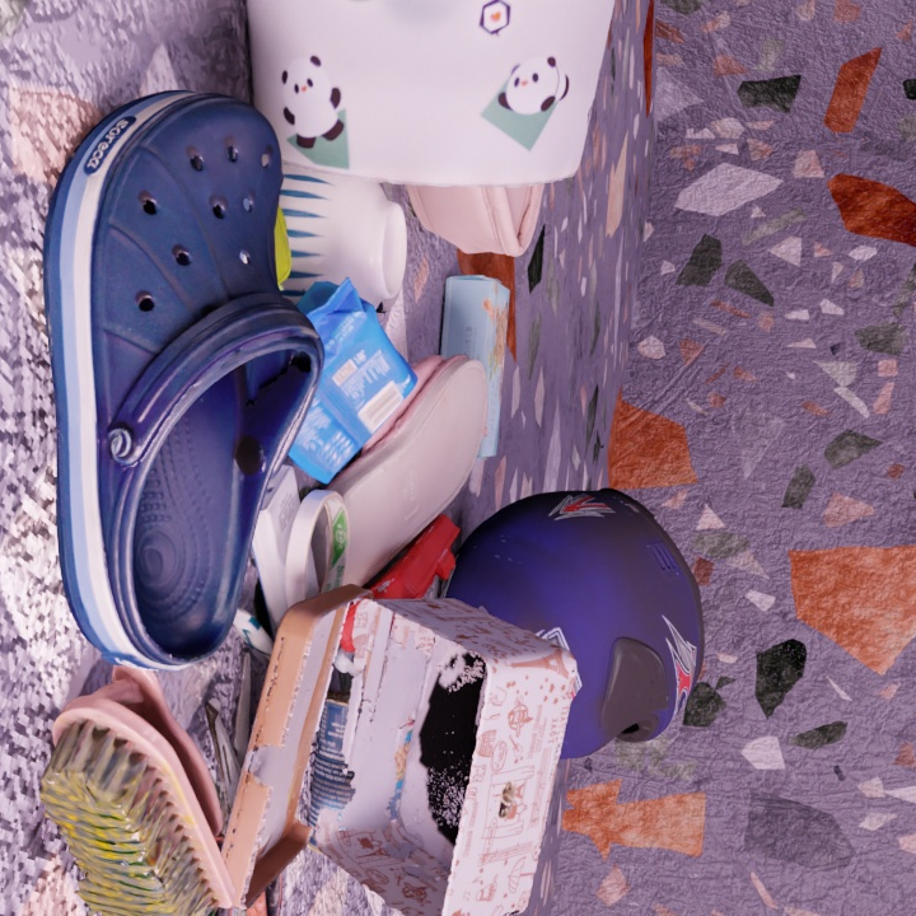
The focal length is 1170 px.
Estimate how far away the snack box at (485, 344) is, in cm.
114.0
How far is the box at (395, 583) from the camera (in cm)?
89.5
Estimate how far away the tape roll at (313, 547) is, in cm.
73.4
